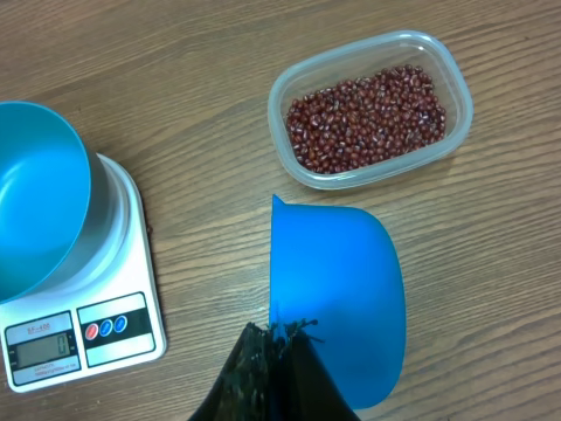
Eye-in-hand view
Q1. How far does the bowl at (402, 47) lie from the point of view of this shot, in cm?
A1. Approx. 32.9 centimeters

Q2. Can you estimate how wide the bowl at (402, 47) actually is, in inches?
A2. Approx. 6.4 inches

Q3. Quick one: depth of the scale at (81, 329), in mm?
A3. Approx. 349 millimeters

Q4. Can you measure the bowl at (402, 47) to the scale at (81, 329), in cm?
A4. Approx. 38.6 centimeters

